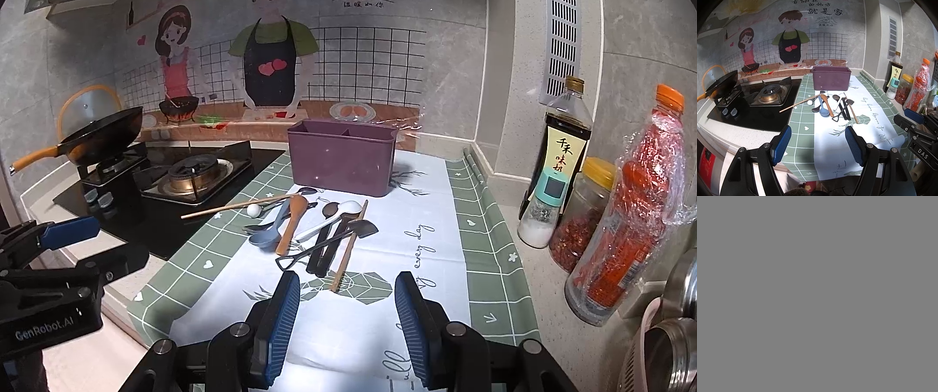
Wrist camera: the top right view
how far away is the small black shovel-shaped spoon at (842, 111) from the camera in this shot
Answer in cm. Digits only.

34.4

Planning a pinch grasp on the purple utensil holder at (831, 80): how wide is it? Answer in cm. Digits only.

18.2

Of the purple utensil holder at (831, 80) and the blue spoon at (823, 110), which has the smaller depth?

blue spoon

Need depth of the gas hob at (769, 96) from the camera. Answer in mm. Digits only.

397

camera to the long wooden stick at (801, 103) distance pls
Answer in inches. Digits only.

15.2

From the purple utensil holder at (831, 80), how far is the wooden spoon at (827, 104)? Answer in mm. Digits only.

134

